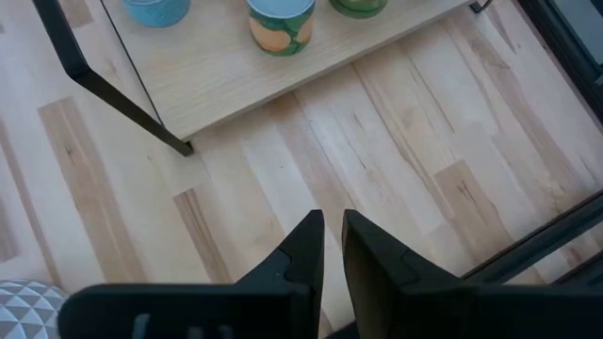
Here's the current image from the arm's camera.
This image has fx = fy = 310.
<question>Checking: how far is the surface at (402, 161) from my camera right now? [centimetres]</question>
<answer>34.1 centimetres.</answer>
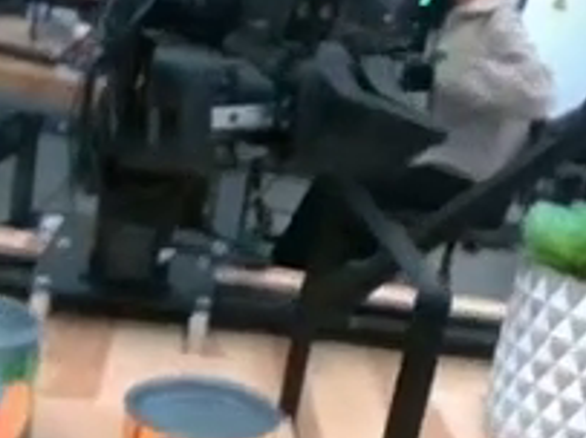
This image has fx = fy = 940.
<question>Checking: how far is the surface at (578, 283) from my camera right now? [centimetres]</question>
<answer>55.4 centimetres.</answer>
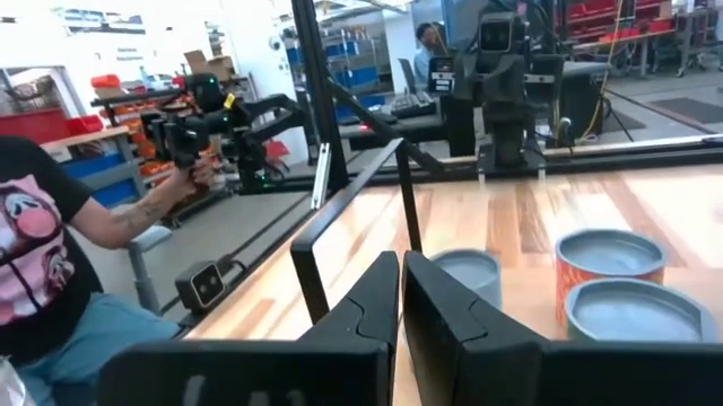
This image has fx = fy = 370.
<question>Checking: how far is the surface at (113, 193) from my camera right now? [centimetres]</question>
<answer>286.6 centimetres.</answer>
